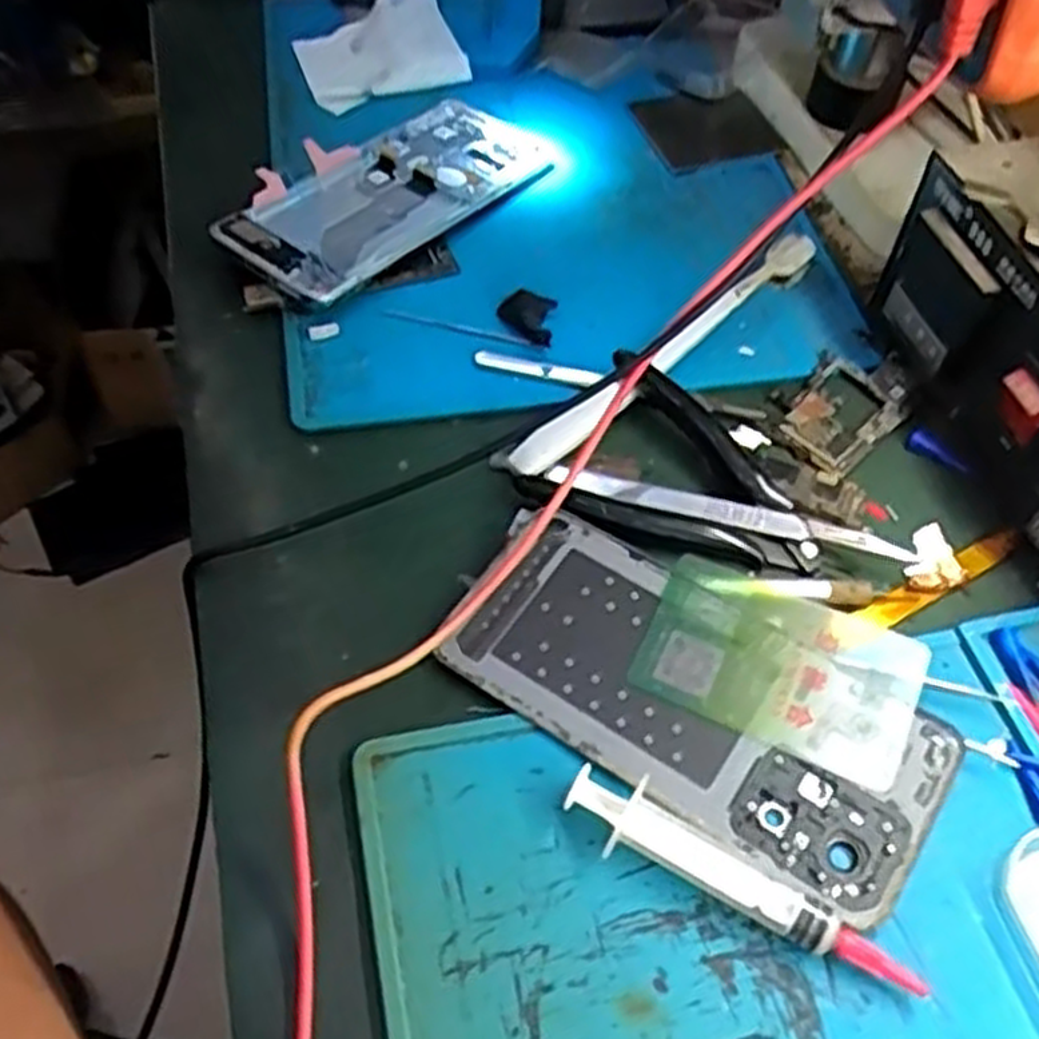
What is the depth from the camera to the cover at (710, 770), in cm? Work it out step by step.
Opposite edges: (501, 588), (922, 846)
True size parallel to the image plane ≈ 15.6 cm
Size in pixels = √((922 - 501)² + (846 - 588)²) = 494 px
Focal length ≈ 1000 px
Depth = focal length × true size / size in pixels = 1000 × 15.6 / 494 = 31.6 cm
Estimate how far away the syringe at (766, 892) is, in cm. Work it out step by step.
Opposite edges: (565, 810), (911, 971)
True size parallel to the image plane ≈ 10.6 cm
Size in pixels = √((911 - 565)² + (971 - 810)²) = 382 px
Depth = focal length × true size / size in pixels = 1000 × 10.6 / 382 = 27.7 cm
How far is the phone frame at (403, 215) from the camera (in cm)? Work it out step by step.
Opposite edges: (257, 272), (523, 130)
True size parallel to the image plane ≈ 13.8 cm
Size in pixels = √((523 - 257)² + (272 - 130)²) = 302 px
Depth = focal length × true size / size in pixels = 1000 × 13.8 / 302 = 45.7 cm
